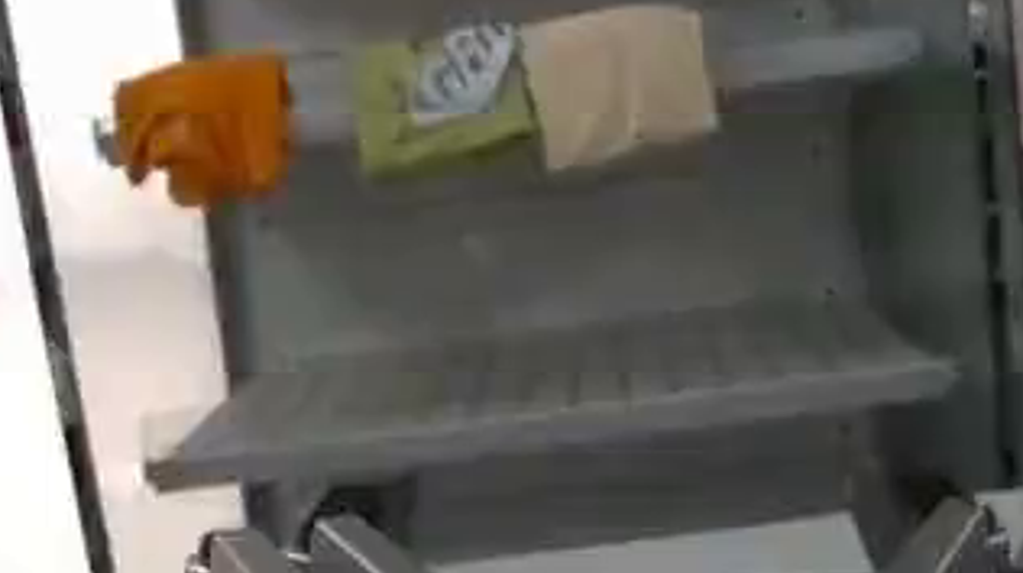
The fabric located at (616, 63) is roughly 18.2 centimeters across.
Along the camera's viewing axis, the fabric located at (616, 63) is 114.4 centimeters out.
